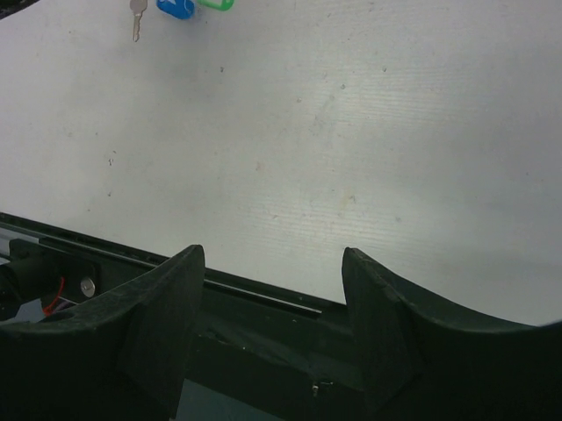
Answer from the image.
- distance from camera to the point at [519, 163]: 0.265 m.
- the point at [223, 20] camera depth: 0.350 m.
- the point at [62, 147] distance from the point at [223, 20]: 0.301 m.
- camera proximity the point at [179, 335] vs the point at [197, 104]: The point at [179, 335].
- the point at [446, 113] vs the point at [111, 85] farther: The point at [111, 85].
